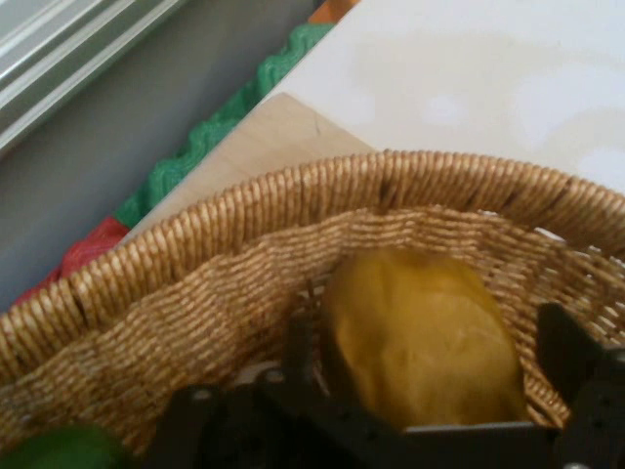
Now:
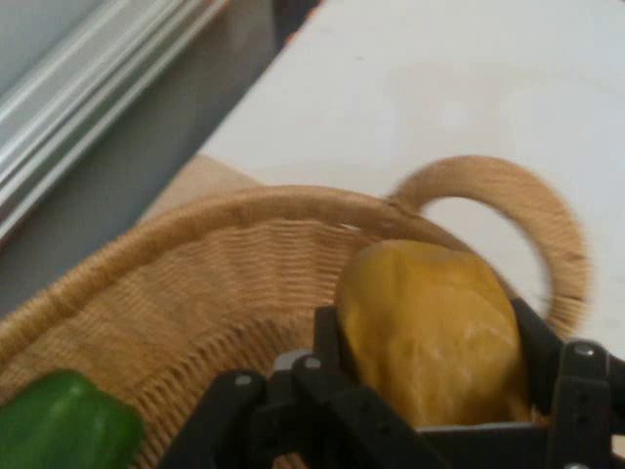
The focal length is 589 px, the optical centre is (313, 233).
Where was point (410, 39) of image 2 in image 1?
out of view
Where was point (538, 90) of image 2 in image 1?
out of view
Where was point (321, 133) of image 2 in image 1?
[451, 89]
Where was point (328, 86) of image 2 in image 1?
[460, 27]
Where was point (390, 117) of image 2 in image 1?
[545, 81]
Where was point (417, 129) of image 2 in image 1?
[583, 102]
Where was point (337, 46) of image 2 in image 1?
out of view
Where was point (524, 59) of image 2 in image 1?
out of view
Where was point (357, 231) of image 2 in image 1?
[570, 243]
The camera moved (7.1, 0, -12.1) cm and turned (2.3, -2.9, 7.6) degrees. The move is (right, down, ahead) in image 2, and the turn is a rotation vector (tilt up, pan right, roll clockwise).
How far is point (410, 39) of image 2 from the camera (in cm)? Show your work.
Same point in image 1: out of view, so can't triangulate
Depth ≈ 47.3 cm
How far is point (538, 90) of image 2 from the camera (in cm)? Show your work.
Same point in image 1: out of view, so can't triangulate
Depth ≈ 44.2 cm
